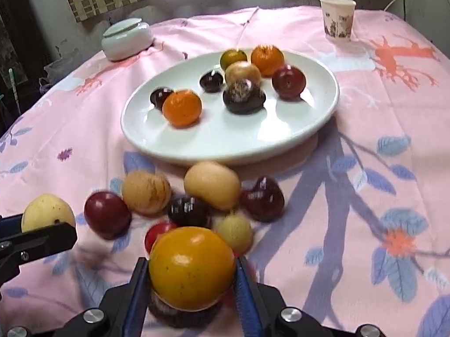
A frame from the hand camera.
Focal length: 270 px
**Question:** If you counted objects on each side of the photo's vertical midline, which side's count, left or right, would include the paper cup?
**Answer:** right

**Question:** Which way should the wrist shift in the image, left or right, to go from hovering above the paper cup to hovering above the orange @ x=191, y=263?
**Answer:** left

**Question:** In a camera coordinate system whose z axis points into the scene, would the paper cup sit at a lower z than the orange @ x=191, y=263?
**Answer:** no

